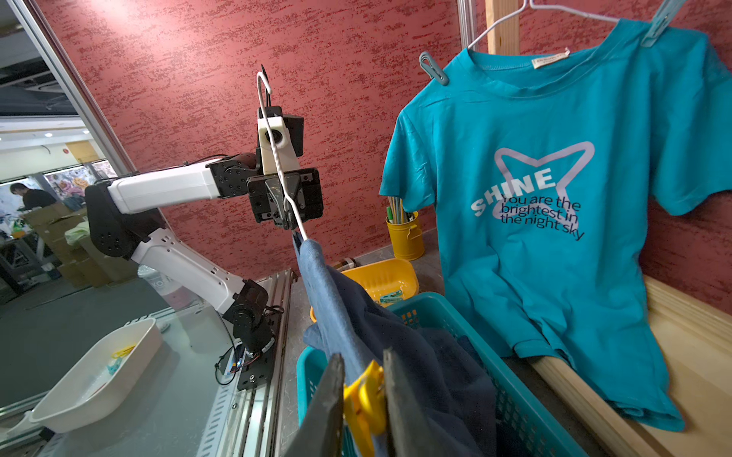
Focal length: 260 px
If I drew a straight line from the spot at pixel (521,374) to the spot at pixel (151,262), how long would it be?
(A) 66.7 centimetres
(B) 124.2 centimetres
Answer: (A)
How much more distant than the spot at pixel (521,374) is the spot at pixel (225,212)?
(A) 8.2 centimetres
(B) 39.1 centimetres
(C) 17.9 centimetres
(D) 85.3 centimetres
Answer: (B)
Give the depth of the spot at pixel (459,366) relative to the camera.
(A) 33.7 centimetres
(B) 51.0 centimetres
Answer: (A)
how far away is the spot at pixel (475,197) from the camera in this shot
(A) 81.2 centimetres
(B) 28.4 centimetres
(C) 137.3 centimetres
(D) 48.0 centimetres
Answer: (D)
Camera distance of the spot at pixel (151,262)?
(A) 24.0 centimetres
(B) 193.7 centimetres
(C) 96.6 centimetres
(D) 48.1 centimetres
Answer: (D)
